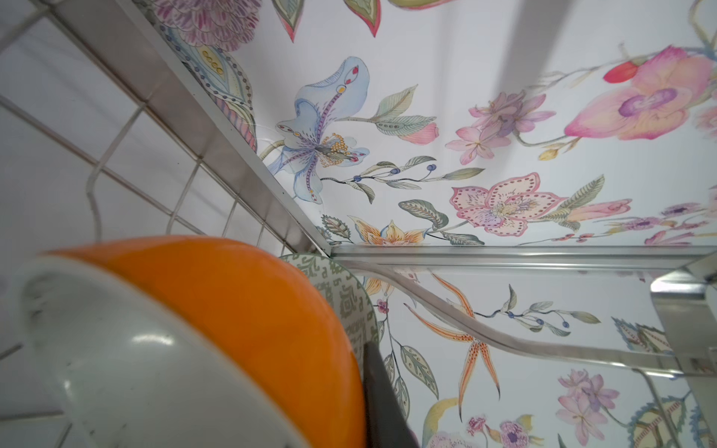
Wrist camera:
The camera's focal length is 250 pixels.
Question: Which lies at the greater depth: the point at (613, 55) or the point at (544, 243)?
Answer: the point at (544, 243)

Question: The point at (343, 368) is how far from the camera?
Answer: 6.8 centimeters

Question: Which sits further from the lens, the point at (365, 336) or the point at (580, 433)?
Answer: the point at (580, 433)

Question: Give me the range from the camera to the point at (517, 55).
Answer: 20.7 centimeters

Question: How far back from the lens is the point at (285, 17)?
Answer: 19.2 centimeters

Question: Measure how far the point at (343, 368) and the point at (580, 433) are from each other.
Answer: 53.4 centimeters

